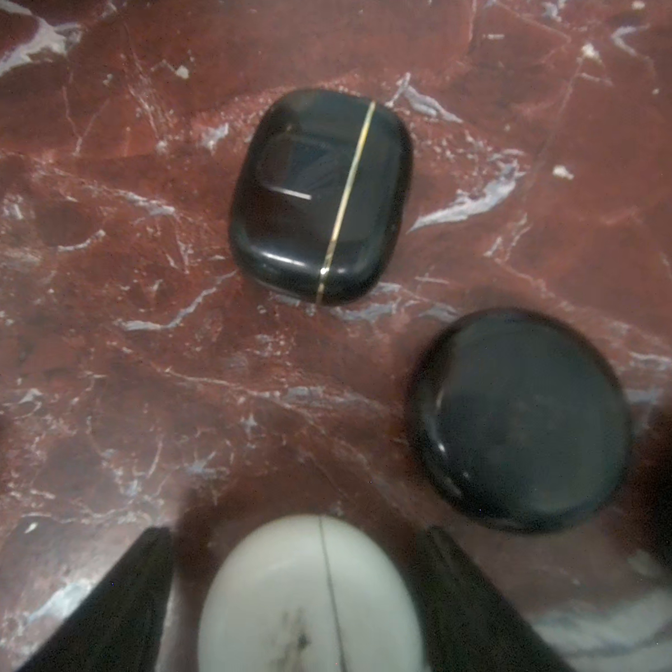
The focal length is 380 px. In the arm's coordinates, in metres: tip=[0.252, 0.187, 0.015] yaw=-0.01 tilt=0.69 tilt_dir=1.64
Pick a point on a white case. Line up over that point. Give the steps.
White case: pixel (312, 600)
Where the gripper would land: (292, 546)
Offset right in the picture ~ 0.005 m
Offset up in the picture ~ -0.005 m
Picture right, in the arm's axes = (cos(yaw), sin(yaw)) = (cos(-0.01), sin(-0.01)) = (1.000, -0.010)
Picture up, in the arm's axes = (-sin(yaw), cos(yaw)) = (0.010, 1.000)
Move = offset right * picture right + offset up * picture up = 0.005 * (1.000, -0.010) + (-0.005) * (0.010, 1.000) = (0.005, -0.005) m
Goal = tip + move = (0.252, 0.187) + (0.005, -0.005) = (0.257, 0.182) m
Distance to move = sqrt(0.005**2 + (-0.005)**2) = 0.007 m
Lined up before moving (within 0.02 m)? 0.007 < 0.02, so yes
